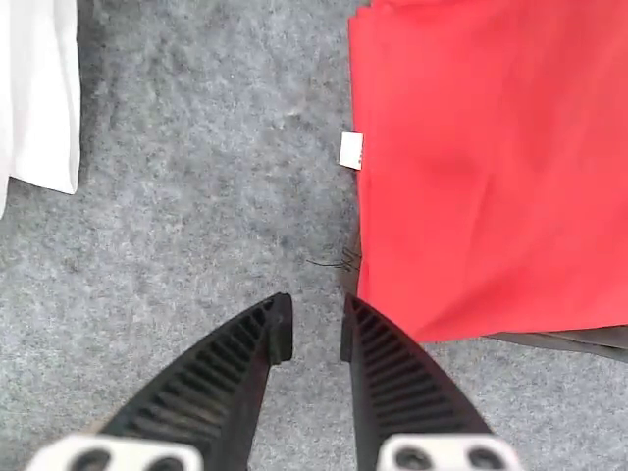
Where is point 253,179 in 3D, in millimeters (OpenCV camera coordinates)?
(-34, -27, 212)

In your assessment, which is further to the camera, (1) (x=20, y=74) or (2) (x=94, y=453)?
(1) (x=20, y=74)

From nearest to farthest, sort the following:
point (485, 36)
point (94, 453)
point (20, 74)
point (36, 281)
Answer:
point (94, 453) → point (485, 36) → point (20, 74) → point (36, 281)

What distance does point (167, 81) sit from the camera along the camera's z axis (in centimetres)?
19.7

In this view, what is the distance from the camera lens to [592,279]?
199 millimetres

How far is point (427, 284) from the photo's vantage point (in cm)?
18.5

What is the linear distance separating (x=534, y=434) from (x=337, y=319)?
0.145 meters

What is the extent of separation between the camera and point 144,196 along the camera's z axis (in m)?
0.212

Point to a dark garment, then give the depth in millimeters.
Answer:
(579, 340), 218 millimeters

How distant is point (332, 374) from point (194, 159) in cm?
13.6

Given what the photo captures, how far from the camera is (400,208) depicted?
173 millimetres

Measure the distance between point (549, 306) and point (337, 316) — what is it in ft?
0.334

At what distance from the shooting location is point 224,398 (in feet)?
0.291

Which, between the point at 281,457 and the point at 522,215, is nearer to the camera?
the point at 522,215

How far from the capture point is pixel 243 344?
11.0cm

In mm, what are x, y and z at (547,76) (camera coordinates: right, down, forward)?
(83, -60, 166)

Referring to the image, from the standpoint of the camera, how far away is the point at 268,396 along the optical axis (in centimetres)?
24.9

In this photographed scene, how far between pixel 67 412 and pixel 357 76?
0.232m
